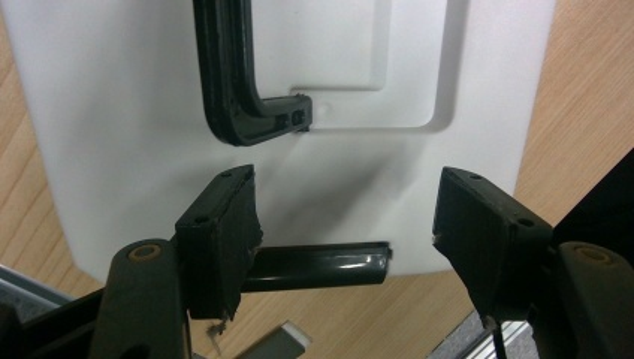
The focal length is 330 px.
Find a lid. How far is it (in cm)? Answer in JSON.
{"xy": [135, 112], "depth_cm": 10.7}
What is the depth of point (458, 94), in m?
0.117
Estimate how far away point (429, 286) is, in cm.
17.3
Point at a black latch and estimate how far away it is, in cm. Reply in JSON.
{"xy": [317, 265], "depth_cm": 12.7}
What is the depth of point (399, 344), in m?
0.183
